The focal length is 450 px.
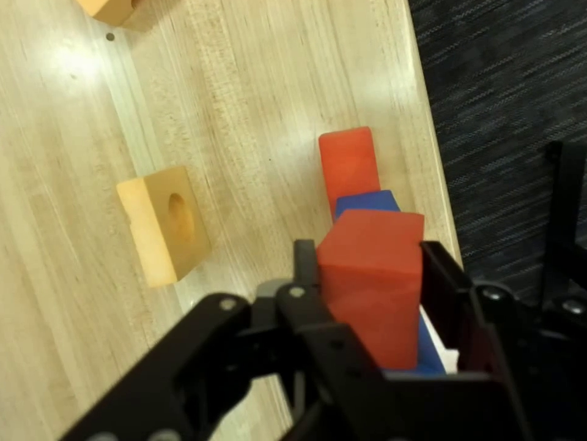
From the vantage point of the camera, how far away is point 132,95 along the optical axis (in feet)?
1.17

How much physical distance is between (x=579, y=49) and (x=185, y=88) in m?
1.23

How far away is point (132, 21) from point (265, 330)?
1.031 ft

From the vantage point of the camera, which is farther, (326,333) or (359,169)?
(359,169)

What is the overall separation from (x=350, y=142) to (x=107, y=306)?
263 mm

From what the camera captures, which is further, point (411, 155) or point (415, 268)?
point (411, 155)

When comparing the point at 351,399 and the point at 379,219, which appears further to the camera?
the point at 379,219

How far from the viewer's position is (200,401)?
95 millimetres

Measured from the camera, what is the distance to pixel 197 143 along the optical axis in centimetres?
35.6

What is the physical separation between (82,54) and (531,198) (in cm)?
126.2

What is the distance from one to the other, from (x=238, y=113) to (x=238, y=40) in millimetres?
53

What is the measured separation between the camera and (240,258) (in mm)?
374

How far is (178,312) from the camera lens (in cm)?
39.5

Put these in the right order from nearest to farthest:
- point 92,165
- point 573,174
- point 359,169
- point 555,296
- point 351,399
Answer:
point 351,399 → point 359,169 → point 92,165 → point 573,174 → point 555,296

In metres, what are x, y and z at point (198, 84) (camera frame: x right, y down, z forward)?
(-0.074, -0.105, 0.346)

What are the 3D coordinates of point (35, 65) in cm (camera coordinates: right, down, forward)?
(-21.0, -12.6, 36.2)

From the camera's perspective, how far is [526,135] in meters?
1.25

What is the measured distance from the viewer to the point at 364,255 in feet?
0.51

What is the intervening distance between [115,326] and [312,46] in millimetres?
295

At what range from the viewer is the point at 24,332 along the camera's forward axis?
42.0 cm

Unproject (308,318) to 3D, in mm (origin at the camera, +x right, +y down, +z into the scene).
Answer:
(4, 24, 112)

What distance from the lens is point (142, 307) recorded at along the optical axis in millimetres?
398

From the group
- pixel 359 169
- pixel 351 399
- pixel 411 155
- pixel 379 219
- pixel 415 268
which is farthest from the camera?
pixel 411 155
